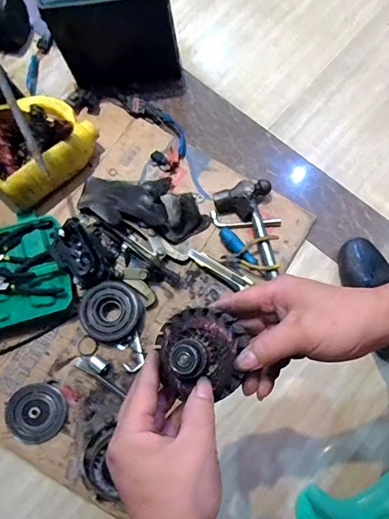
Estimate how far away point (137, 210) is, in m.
0.758
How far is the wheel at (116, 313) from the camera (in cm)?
74.8
